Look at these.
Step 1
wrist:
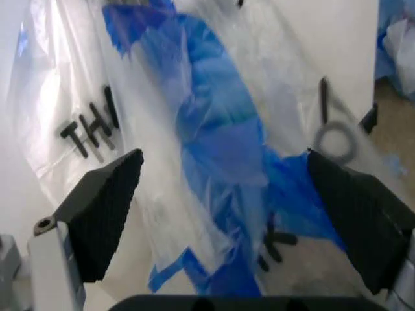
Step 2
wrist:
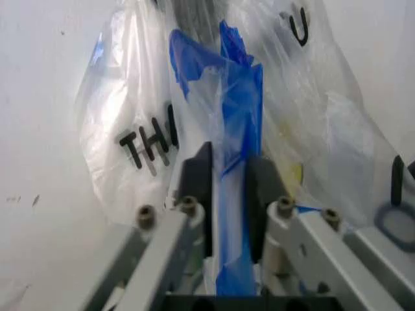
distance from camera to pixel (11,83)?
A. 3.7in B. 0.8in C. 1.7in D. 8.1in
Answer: D
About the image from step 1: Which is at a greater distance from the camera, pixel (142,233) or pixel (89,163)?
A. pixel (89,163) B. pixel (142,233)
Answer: B
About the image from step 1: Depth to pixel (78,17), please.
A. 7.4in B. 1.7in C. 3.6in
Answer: A
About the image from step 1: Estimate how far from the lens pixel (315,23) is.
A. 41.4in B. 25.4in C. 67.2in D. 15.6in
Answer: D
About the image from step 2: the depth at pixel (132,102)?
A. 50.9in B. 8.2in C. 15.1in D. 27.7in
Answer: B
